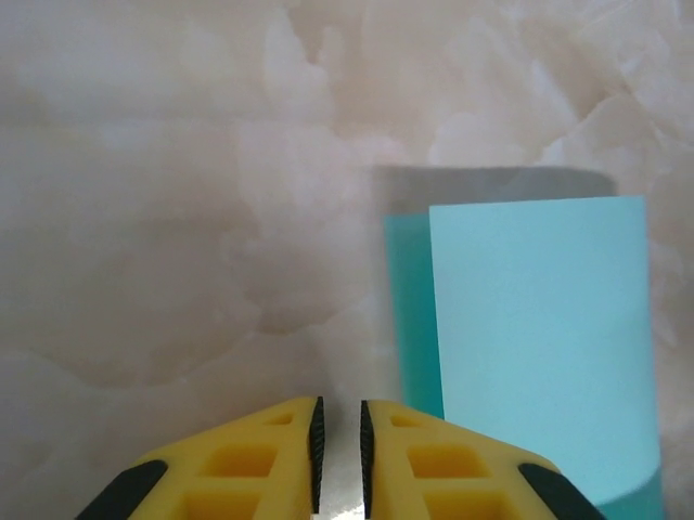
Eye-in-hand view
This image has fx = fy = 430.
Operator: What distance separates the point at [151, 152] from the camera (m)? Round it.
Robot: approximately 0.09 metres
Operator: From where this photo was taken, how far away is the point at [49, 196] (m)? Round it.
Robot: approximately 0.08 metres
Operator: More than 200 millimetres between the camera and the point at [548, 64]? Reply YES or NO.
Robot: NO
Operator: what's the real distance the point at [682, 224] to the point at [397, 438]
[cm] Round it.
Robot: approximately 16 centimetres
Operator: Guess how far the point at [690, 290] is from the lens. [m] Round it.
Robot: approximately 0.16 metres
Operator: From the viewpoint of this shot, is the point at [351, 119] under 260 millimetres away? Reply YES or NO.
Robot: YES
